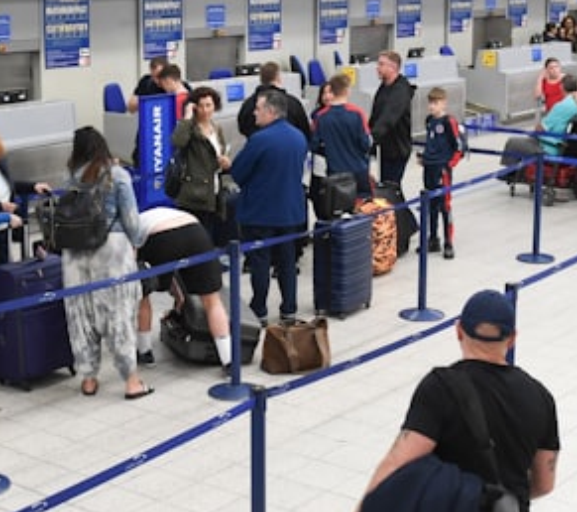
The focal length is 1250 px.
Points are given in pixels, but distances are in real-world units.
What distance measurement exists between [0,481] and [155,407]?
47.3 inches

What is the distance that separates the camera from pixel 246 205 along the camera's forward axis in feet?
26.5

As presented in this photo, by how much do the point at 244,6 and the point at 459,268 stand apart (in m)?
6.25

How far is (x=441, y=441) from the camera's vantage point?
127 inches

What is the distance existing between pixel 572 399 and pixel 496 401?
3813 millimetres

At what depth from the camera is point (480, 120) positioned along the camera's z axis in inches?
561

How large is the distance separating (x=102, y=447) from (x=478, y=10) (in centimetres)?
1455

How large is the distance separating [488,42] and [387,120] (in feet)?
34.0

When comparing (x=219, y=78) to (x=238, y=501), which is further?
(x=219, y=78)

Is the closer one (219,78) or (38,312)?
(38,312)

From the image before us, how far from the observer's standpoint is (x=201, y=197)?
26.7 feet

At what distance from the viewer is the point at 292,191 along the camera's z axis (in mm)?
8018

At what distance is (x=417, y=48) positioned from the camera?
1773 cm

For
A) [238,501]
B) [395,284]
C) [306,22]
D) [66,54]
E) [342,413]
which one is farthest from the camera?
[306,22]

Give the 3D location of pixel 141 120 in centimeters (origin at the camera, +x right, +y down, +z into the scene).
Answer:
(-128, -119, 1093)

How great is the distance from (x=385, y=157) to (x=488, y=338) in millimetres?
7365

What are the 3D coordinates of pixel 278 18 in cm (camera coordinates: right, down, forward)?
(-12, -297, 1554)

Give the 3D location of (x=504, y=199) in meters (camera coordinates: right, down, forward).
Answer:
(2.20, -0.58, 12.68)

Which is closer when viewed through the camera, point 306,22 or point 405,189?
point 405,189

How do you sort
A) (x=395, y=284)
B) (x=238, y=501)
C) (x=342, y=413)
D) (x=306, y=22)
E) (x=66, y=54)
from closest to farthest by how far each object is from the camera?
(x=238, y=501) → (x=342, y=413) → (x=395, y=284) → (x=66, y=54) → (x=306, y=22)

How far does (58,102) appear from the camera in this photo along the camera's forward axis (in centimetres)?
1180

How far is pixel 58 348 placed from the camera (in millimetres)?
7281

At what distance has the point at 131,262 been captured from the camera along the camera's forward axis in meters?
7.01
